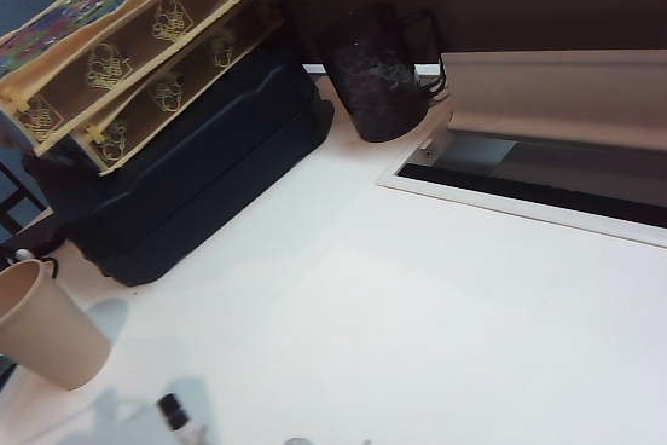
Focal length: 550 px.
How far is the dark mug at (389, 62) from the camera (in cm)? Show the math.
True size ≈ 11.3 cm
Edges: (361, 8), (420, 121)
Size in the image = √((420 - 361)² + (121 - 8)²) = 127 px
Depth = focal length · true size / size in the image = 550 · 11.3 / 127 = 48.9 cm
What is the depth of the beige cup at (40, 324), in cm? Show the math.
True size ≈ 6.4 cm
Edges: (19, 363), (61, 288)
Size in the image = √((61 - 19)² + (363 - 288)²) = 86 px
Depth = focal length · true size / size in the image = 550 · 6.4 / 86 = 40.9 cm
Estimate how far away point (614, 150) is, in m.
0.386
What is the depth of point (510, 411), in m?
0.285
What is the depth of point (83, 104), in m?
0.479
